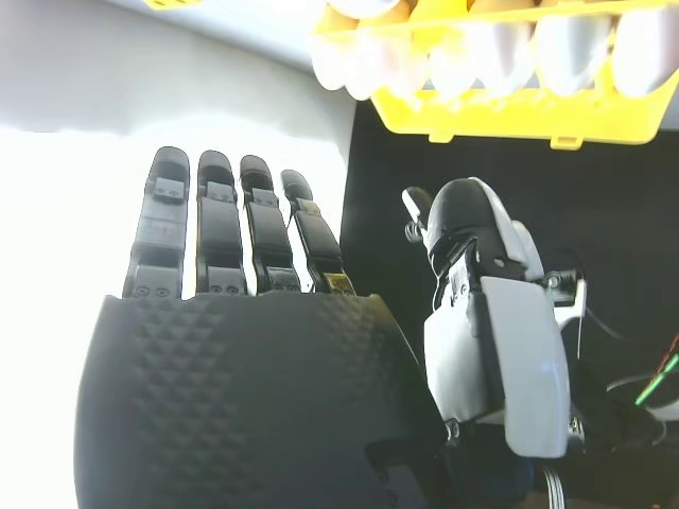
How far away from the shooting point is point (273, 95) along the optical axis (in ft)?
1.502

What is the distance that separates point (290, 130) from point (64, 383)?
40.6cm

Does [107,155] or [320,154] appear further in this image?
[320,154]

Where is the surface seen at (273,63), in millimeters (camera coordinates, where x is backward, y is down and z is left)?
(-449, -273, 95)

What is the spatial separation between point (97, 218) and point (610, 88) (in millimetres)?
478

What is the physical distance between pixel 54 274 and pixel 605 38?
1.530 ft

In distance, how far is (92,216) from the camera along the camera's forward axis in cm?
32.8

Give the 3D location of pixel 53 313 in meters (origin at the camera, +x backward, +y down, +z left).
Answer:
(-0.313, 0.047, 0.280)

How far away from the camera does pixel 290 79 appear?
0.471 meters

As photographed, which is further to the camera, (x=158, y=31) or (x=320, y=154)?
(x=320, y=154)

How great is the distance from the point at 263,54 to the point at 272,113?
73 mm

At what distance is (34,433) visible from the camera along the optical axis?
1.023 feet

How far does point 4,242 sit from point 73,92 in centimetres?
15.1

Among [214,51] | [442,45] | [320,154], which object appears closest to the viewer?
[442,45]

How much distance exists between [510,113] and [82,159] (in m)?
0.421

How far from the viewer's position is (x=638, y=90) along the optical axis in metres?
0.191

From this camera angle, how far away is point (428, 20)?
0.725ft

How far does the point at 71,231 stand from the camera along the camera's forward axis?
317mm

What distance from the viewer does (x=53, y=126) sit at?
0.972 feet

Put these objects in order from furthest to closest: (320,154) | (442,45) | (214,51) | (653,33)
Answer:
1. (320,154)
2. (214,51)
3. (442,45)
4. (653,33)

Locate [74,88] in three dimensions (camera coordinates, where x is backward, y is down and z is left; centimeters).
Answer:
(-30.4, -16.7, 25.4)

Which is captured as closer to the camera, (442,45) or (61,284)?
(442,45)

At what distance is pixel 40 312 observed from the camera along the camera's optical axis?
306mm
